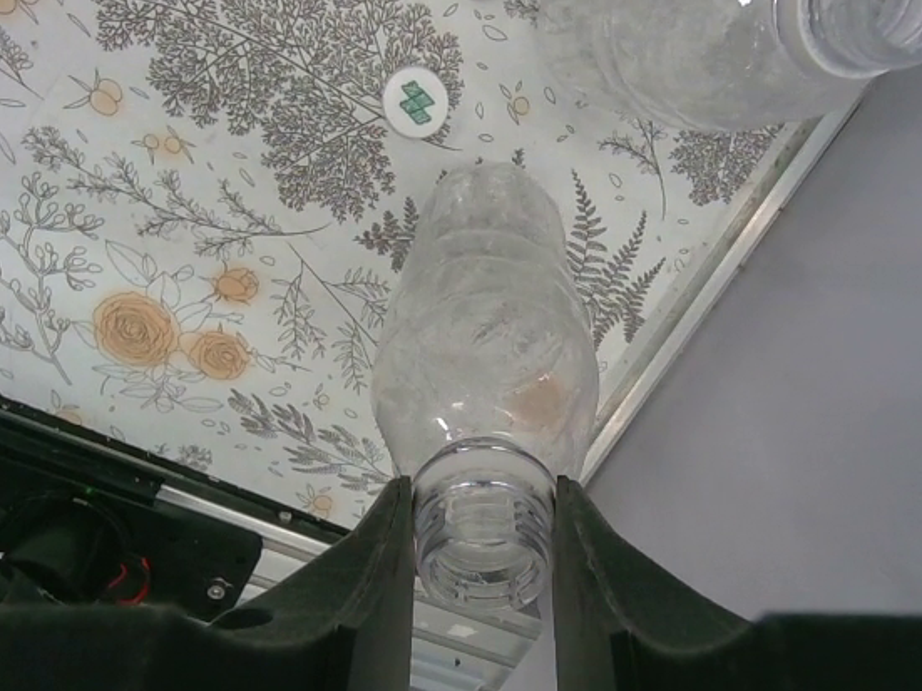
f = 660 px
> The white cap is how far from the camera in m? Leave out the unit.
0.285
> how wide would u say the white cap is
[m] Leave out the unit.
0.028
